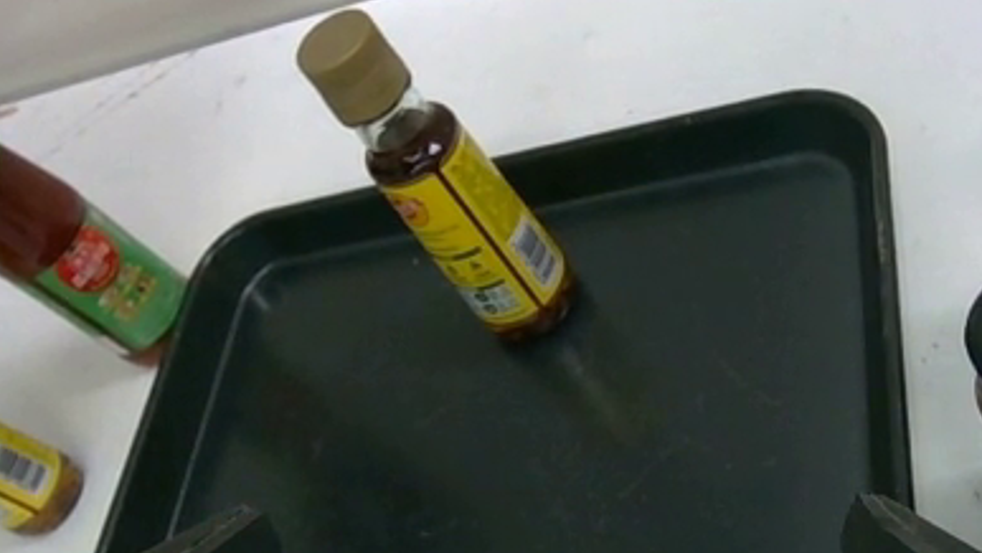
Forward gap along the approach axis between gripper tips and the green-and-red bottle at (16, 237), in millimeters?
253 mm

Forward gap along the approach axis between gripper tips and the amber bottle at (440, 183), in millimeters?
202 mm

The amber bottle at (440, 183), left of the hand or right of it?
left

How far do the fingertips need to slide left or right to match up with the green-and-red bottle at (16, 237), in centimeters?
24.4 cm left

